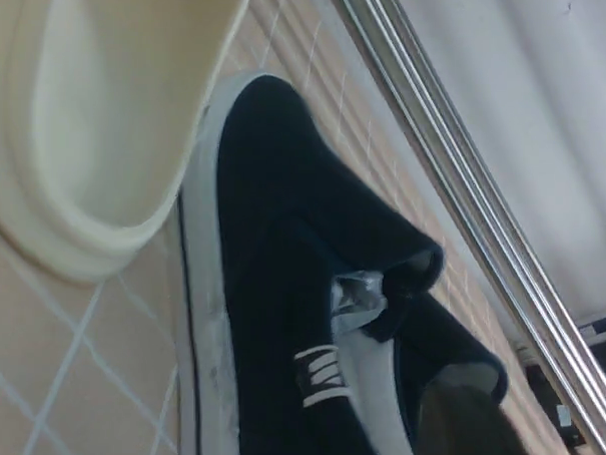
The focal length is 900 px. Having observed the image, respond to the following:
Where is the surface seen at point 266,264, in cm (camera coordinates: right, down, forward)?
(-1.4, 1.4, 34.8)

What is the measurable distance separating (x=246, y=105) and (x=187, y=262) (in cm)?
8.4

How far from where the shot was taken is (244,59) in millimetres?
558

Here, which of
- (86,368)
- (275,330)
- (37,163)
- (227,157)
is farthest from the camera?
(227,157)

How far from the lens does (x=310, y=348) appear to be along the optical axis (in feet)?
1.049

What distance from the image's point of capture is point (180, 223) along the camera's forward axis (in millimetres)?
378

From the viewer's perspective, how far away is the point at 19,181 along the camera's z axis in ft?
0.854

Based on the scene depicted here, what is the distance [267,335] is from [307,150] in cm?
9.3

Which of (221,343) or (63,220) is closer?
(63,220)

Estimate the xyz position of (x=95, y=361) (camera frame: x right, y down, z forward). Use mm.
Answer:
(-70, 45, 299)

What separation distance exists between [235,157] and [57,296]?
0.384 ft

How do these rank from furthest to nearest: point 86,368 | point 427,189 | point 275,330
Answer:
point 427,189, point 275,330, point 86,368

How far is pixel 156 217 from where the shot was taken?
0.308 meters

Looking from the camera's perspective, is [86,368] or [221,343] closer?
[86,368]

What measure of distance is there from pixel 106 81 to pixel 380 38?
424 millimetres

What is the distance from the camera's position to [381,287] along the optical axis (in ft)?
1.276

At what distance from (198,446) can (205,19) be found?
174 mm

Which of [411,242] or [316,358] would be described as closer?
[316,358]

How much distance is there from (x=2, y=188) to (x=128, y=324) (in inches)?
3.30

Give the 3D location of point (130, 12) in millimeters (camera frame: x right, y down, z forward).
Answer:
(-72, -90, 374)

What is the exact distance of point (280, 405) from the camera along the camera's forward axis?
1.024 feet

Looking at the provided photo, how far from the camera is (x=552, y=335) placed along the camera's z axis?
90.2cm

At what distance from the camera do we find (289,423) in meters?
0.308
